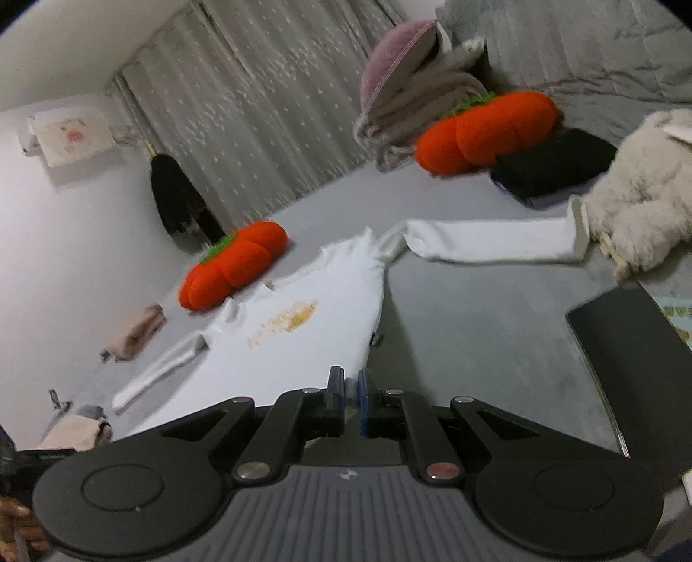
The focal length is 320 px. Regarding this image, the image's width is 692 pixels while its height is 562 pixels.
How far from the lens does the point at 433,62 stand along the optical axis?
0.876m

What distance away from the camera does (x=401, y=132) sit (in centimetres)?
103.6

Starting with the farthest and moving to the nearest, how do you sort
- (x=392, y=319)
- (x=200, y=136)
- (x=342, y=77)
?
(x=200, y=136) → (x=342, y=77) → (x=392, y=319)

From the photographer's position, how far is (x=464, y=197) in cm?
54.6

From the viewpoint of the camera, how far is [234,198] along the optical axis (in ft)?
9.012

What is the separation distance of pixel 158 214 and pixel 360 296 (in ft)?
9.537

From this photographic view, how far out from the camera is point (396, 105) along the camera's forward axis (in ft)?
3.213

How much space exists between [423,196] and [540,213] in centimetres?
33.7

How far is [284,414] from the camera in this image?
82 millimetres

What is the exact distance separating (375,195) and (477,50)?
71.7 centimetres

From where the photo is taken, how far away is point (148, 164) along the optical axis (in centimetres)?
255.9

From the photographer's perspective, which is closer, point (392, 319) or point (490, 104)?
point (392, 319)

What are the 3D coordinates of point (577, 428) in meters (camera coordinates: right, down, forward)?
(0.143, 0.080, 0.151)

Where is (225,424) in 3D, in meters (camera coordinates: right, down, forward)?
(-0.031, 0.032, 0.073)

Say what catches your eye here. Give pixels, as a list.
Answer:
- fluffy white plush [640,202]

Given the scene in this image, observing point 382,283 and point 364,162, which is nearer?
point 382,283

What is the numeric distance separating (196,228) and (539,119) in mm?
2871

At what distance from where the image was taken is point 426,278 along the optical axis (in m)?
0.397
